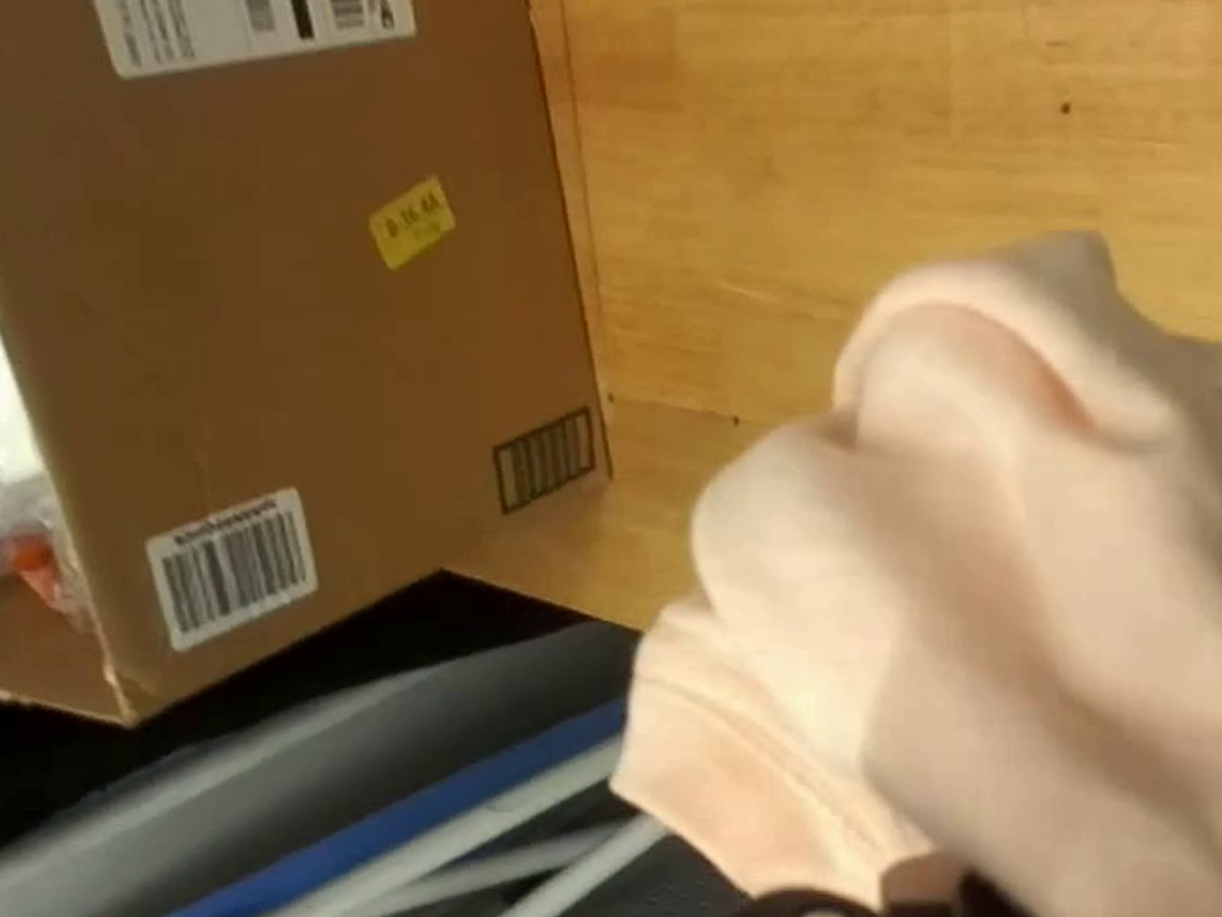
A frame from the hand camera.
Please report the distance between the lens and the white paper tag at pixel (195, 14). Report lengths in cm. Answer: That's 54.2 centimeters.
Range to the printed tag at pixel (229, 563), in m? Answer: About 0.608 meters from the camera.
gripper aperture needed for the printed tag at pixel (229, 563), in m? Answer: Approximately 0.052 meters.
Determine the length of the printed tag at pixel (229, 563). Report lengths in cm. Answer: around 7.2 centimeters
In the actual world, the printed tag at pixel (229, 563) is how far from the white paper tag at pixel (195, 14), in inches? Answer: ~8.8 inches
